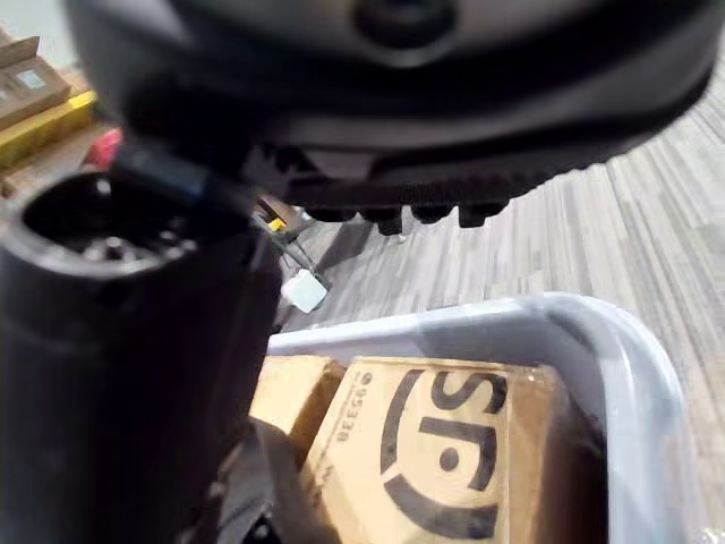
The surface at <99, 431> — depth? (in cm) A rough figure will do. The camera is 5 cm from the surface at <99, 431>.
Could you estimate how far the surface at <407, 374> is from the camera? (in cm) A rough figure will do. Looks like 18 cm.
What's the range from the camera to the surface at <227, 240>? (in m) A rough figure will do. Estimated at 0.05 m.
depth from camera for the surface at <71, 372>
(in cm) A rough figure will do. Looks like 4 cm.
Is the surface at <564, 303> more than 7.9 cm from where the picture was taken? Yep.
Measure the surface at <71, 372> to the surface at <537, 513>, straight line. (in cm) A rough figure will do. About 13 cm.
